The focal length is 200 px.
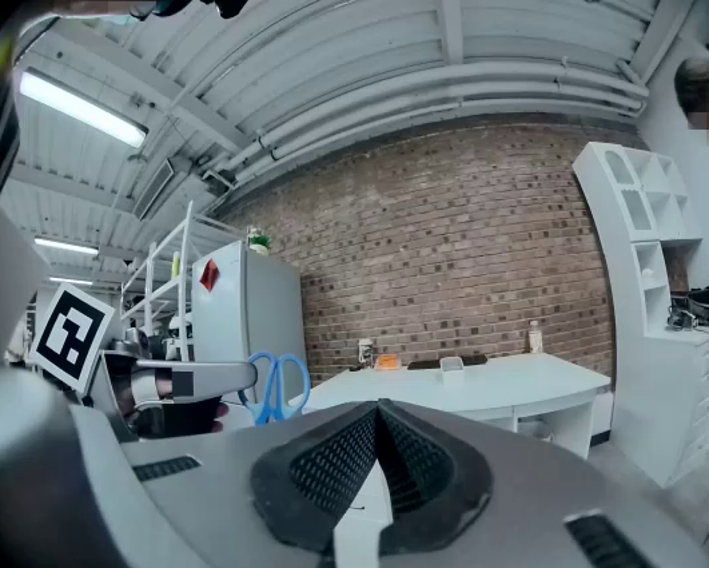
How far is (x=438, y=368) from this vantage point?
0.956 m

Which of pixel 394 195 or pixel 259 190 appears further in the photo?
pixel 259 190

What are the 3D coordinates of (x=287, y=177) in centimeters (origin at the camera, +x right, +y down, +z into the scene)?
(-65.0, -102.2, 181.6)

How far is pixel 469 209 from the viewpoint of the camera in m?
1.130

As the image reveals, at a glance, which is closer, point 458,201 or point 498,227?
point 498,227

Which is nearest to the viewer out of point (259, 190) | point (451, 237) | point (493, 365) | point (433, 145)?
point (493, 365)

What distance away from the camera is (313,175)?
1.683 metres

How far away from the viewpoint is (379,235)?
134.6cm

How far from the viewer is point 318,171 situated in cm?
166.9

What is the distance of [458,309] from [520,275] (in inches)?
16.85

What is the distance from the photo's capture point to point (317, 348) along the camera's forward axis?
1412mm

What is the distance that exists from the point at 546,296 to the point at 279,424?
4.581ft

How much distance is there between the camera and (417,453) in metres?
0.062

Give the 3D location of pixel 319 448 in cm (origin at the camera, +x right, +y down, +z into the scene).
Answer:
(-1.4, 5.8, 5.9)

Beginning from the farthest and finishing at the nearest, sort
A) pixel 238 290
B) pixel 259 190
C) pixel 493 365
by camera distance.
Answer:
pixel 259 190 → pixel 238 290 → pixel 493 365

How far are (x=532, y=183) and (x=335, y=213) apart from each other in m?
1.409

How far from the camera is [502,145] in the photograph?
108.0 centimetres

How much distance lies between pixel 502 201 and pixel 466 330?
2.833 ft

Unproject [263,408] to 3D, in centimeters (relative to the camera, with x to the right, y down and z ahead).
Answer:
(-9.4, 12.2, 17.5)

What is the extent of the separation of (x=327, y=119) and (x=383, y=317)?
1.537 m

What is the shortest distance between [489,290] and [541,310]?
0.345m

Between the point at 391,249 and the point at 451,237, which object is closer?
the point at 451,237

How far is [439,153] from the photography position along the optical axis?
1.261 m
